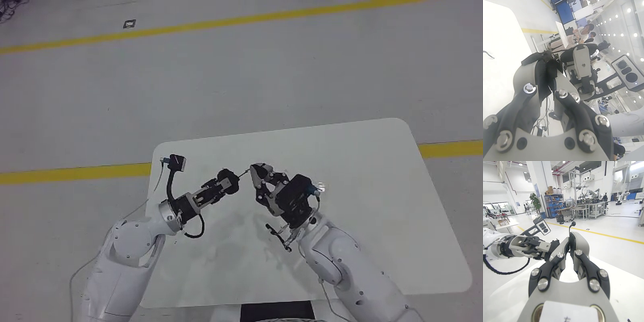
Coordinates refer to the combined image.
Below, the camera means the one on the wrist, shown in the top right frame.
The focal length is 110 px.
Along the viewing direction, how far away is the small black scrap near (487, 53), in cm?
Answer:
38.7 centimeters.
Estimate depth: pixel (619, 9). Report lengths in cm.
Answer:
688.1 centimeters.
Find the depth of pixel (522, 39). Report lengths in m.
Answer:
0.665 meters.
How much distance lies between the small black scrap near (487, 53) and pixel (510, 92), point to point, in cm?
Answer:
18.4 centimeters.
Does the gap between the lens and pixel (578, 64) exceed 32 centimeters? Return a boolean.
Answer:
False
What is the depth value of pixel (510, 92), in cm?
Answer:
46.8 centimeters.
